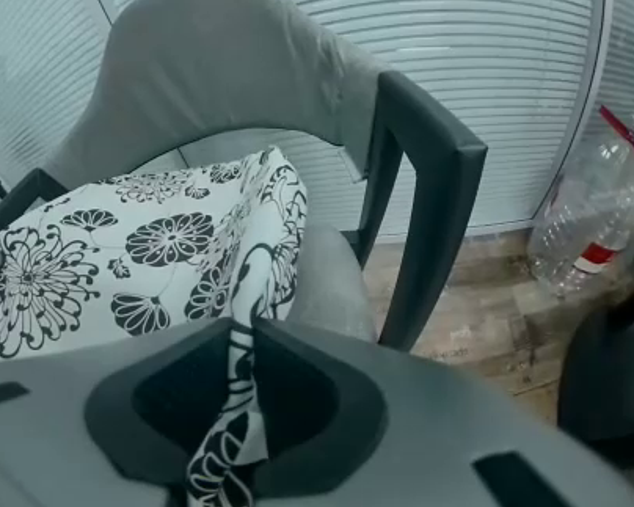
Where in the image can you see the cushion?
[140,250]

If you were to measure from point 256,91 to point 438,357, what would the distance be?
693 millimetres

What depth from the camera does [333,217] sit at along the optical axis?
25.84 inches

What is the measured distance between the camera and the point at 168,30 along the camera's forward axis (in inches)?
7.54

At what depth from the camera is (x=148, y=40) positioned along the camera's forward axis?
19.3 centimetres

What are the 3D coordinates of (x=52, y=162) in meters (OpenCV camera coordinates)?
(-0.388, -0.122, 0.195)

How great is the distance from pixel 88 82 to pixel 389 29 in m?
0.68

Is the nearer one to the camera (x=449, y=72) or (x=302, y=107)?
(x=302, y=107)

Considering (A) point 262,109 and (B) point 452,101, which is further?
(B) point 452,101

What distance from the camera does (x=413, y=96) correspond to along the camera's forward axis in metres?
0.11

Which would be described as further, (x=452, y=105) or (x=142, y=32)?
(x=452, y=105)

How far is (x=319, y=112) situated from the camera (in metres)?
0.23

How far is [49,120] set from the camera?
0.34 meters

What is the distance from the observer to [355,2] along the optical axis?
0.26 m

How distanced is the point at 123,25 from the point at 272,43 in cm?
24.3

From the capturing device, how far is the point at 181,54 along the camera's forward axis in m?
0.22

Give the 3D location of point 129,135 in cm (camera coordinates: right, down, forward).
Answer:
(-30.0, -18.7, 27.4)

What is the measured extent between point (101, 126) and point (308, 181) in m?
0.45
